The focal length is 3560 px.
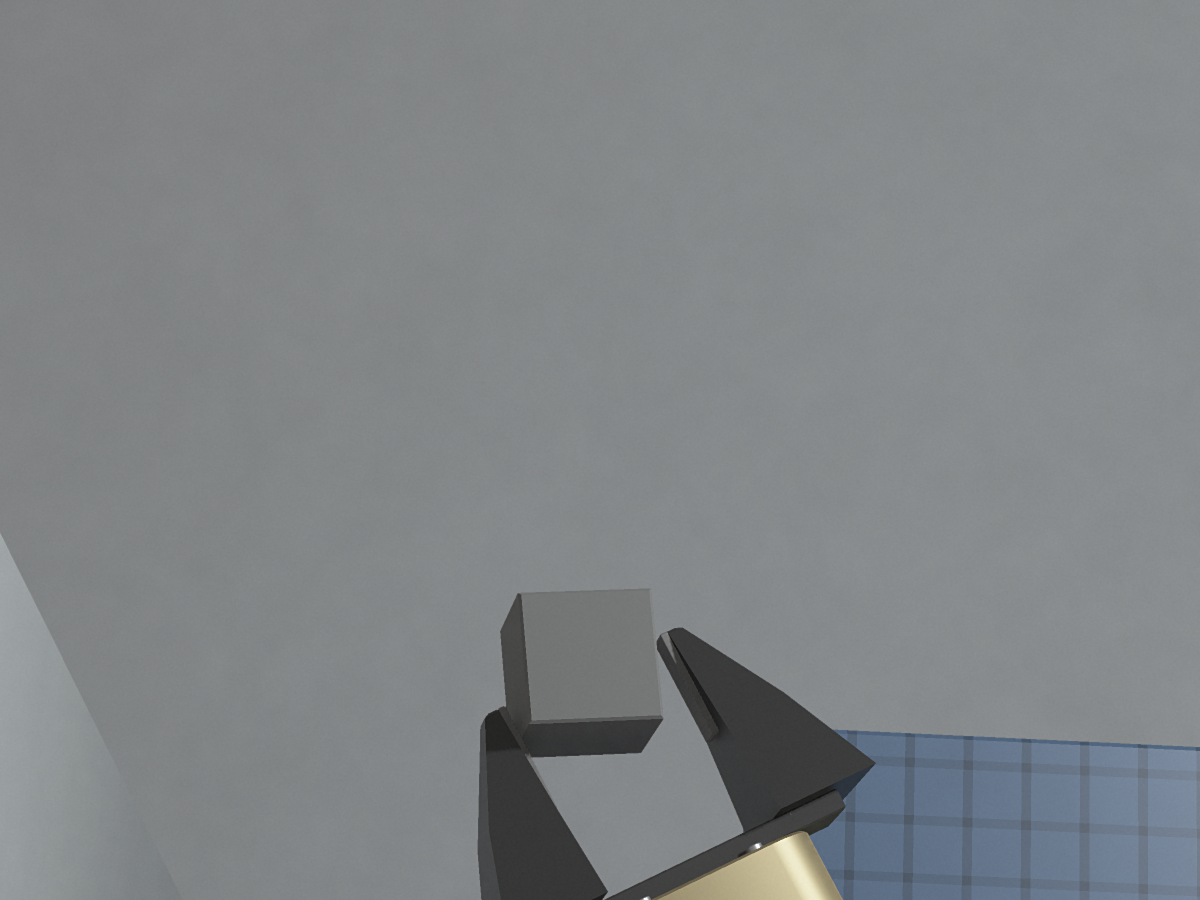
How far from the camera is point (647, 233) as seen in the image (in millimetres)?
2240

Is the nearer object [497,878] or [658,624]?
[497,878]

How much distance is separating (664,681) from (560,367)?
210mm

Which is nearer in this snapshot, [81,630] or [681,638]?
[681,638]

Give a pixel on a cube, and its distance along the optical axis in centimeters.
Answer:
[582, 671], 94.9 centimeters

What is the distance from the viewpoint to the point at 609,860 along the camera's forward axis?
2.119m

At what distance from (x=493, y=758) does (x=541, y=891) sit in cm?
4.1

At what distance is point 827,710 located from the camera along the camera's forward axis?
214.9cm

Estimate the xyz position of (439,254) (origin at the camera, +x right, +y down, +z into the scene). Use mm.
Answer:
(-101, -122, 2233)

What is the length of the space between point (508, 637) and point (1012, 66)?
1371 mm

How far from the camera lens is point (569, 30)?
228.1cm

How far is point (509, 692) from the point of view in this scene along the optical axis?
97.3cm

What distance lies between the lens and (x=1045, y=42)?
2.285m

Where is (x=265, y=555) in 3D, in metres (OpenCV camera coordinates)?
(-0.204, 0.064, 2.171)

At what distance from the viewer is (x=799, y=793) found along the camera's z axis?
0.946m

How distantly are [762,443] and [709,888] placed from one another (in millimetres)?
1270

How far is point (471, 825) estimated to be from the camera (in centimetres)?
212.3
